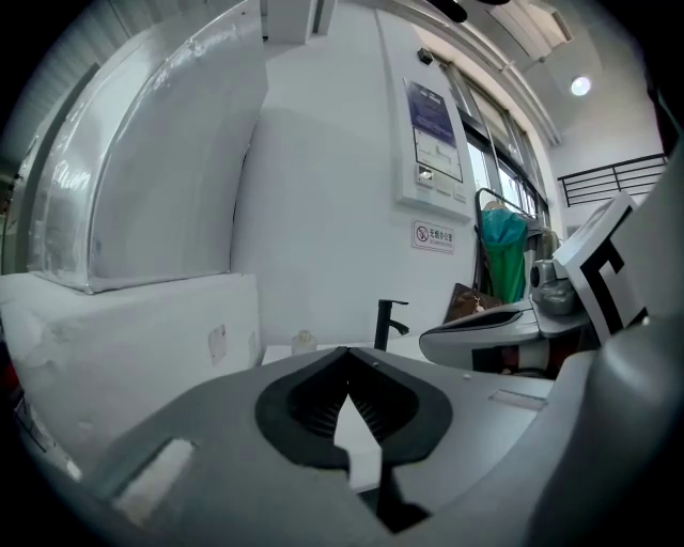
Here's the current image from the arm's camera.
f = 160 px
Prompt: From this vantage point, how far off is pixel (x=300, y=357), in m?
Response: It's roughly 0.090 m from the lens.

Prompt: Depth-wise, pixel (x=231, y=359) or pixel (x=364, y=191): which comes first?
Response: Closer: pixel (x=231, y=359)

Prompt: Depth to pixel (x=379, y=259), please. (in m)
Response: About 0.555 m from the camera.

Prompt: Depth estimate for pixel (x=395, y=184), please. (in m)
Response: It's 0.562 m away.

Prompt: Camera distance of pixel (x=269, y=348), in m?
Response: Estimated at 0.428 m.

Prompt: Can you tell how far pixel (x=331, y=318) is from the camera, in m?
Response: It's 0.514 m away.

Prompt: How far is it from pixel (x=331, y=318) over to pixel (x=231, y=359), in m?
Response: 0.318 m or so.

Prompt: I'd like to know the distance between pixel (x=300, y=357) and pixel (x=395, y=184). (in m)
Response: I get 0.653 m.

